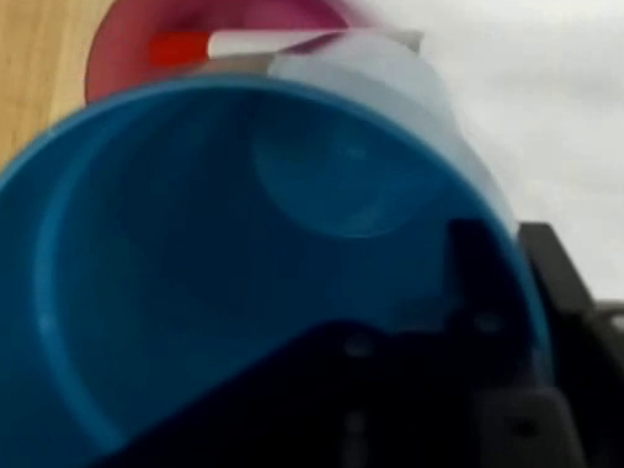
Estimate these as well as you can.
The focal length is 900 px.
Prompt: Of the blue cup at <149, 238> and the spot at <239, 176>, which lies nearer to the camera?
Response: The blue cup at <149, 238> is nearer the lens.

